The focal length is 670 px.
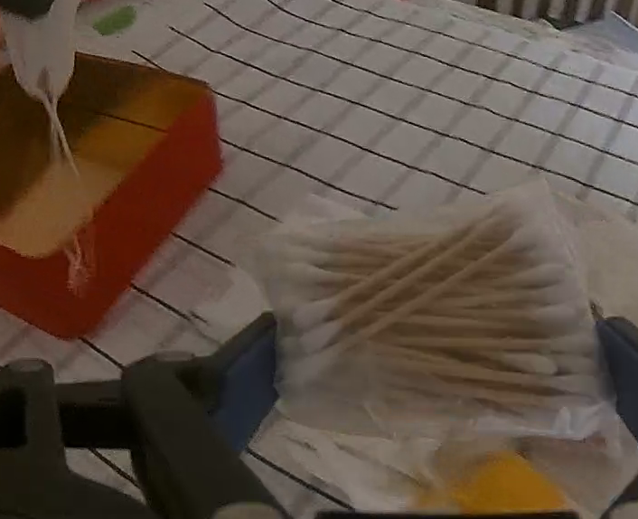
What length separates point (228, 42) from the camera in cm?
59.5

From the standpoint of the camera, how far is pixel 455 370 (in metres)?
0.13

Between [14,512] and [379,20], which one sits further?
[379,20]

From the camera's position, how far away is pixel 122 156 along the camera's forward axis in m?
0.49

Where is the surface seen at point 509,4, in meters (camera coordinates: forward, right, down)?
(1.224, 0.367, -0.502)

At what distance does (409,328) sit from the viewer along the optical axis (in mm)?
134

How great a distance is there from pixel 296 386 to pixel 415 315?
0.03m

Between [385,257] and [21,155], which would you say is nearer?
[385,257]

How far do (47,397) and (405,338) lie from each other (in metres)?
0.07

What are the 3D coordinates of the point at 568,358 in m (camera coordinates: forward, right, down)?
(0.126, 0.048, 0.020)

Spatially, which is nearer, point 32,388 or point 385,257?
point 32,388

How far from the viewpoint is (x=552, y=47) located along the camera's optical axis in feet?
1.90

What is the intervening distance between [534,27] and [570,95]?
0.407 ft

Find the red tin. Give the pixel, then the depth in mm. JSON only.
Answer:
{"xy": [53, 187], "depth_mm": 466}

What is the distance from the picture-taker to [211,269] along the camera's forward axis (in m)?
0.40

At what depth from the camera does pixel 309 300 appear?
14.1 cm

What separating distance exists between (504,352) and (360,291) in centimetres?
3.2

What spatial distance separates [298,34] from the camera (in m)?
0.60
